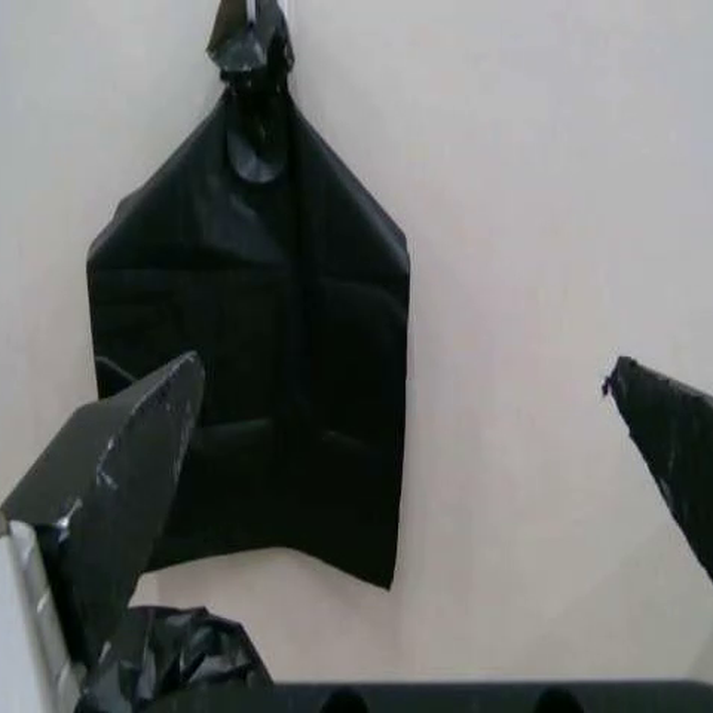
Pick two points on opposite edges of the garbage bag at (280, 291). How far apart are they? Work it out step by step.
Real size ≈ 28.6 cm
Edge pixels: (90, 285), (408, 296)
Size in pixels = √((408 − 90)² + (296 − 285)²) = 318 px
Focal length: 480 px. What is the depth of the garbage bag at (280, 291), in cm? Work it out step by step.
Depth = focal length × real size ÷ size in pixels = 480 × 28.6 ÷ 318 = 43.2 cm
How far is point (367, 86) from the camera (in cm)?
43.8
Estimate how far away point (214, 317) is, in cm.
45.8
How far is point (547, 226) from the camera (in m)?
0.447
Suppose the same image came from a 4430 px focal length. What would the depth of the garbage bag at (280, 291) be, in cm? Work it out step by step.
Depth = focal length × real size ÷ size in pixels = 4430 × 28.6 ÷ 318 = 398.4 cm
